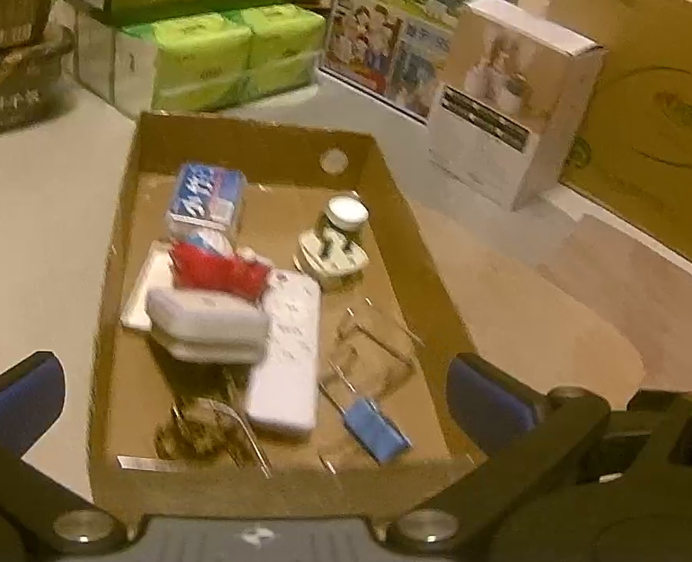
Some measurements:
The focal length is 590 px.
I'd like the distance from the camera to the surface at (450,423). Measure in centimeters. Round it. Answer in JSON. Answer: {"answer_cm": 36}
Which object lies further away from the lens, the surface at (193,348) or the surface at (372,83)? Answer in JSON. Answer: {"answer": "surface at (372,83)"}
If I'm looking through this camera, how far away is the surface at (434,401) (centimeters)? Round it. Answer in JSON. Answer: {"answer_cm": 38}
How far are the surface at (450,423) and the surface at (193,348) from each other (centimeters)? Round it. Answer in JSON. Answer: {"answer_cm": 17}
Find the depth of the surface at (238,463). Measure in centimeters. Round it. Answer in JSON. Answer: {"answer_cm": 31}
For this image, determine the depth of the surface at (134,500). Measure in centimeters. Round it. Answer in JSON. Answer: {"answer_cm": 25}
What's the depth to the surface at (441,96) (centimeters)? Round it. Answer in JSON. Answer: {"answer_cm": 61}
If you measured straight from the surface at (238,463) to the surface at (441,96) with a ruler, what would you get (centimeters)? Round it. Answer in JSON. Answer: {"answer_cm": 45}
